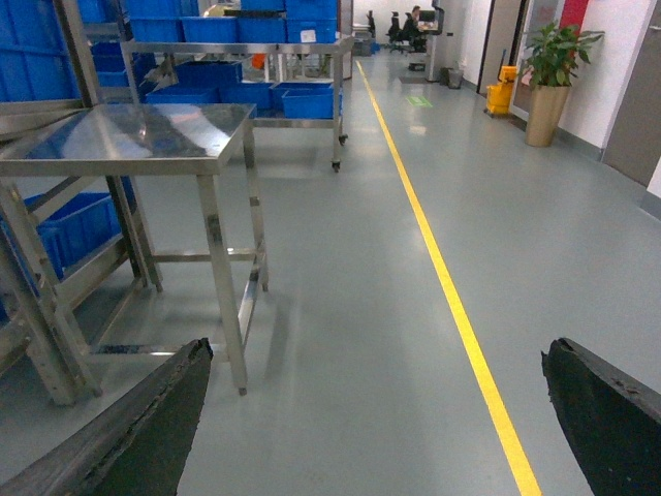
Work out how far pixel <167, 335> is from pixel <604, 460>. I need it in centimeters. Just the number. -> 166.8
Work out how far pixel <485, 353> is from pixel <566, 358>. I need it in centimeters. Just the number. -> 153.2
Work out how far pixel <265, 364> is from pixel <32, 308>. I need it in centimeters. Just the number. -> 70.1
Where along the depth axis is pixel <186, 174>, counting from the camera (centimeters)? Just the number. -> 92.3
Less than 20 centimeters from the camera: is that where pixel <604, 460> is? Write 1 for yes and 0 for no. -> 1
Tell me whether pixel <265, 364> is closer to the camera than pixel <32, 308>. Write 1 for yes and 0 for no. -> 0
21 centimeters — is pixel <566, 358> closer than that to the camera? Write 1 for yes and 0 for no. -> 1
